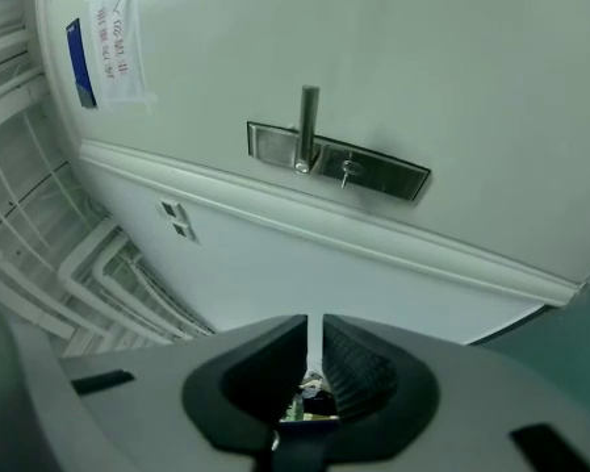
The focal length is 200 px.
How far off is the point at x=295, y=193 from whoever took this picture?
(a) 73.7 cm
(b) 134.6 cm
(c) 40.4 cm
(c) 40.4 cm
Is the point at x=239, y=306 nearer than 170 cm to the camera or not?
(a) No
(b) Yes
(b) Yes
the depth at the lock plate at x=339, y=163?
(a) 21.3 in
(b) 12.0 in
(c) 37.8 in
(b) 12.0 in
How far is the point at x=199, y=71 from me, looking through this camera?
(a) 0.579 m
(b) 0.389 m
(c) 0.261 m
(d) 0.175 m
(c) 0.261 m
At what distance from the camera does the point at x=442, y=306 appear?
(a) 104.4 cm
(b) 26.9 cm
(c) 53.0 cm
(c) 53.0 cm
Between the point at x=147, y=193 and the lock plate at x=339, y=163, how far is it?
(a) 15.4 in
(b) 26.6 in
(b) 26.6 in
